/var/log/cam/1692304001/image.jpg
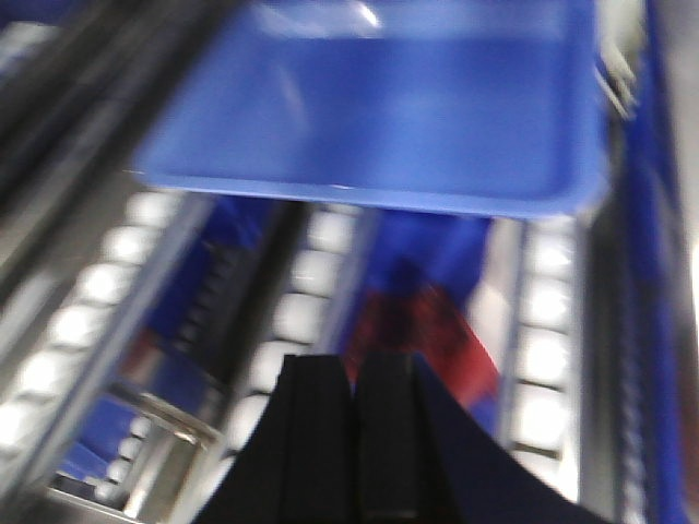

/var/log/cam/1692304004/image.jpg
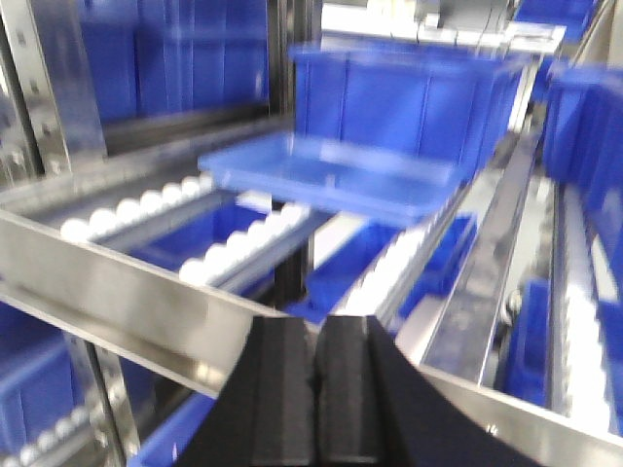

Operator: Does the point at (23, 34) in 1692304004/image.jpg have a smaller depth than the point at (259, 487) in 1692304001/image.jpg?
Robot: no
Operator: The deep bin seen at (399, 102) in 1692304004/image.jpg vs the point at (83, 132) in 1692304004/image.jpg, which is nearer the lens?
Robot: the point at (83, 132) in 1692304004/image.jpg
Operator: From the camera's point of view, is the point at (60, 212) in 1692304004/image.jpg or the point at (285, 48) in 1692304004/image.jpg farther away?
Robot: the point at (285, 48) in 1692304004/image.jpg
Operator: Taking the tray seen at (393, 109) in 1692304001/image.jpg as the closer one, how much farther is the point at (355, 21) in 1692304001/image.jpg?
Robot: 3.0 in
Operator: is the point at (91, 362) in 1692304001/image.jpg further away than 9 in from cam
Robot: yes
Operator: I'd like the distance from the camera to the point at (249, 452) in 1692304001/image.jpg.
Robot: 3.3 in
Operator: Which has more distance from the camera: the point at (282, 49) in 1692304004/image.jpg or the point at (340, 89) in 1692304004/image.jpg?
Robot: the point at (282, 49) in 1692304004/image.jpg
